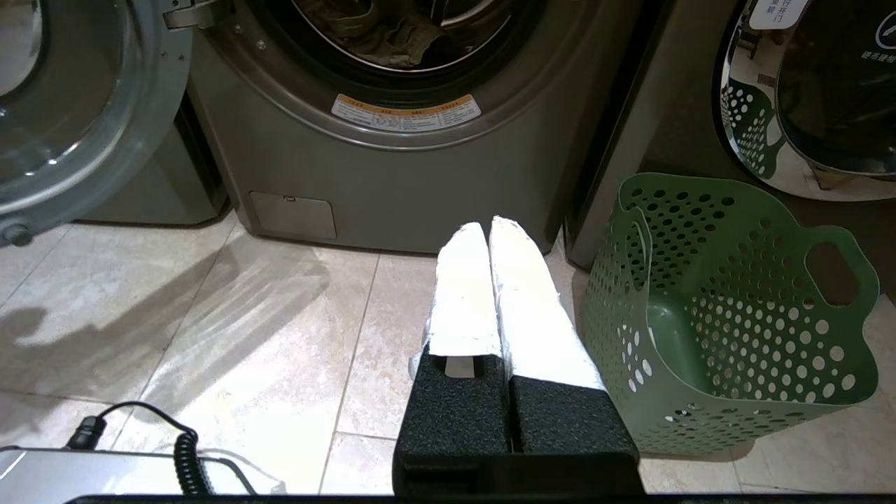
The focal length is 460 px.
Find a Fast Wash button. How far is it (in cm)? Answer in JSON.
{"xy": [449, 114], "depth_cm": 71.1}
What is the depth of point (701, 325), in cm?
86.5
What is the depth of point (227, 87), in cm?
70.1
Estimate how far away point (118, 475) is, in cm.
47.0
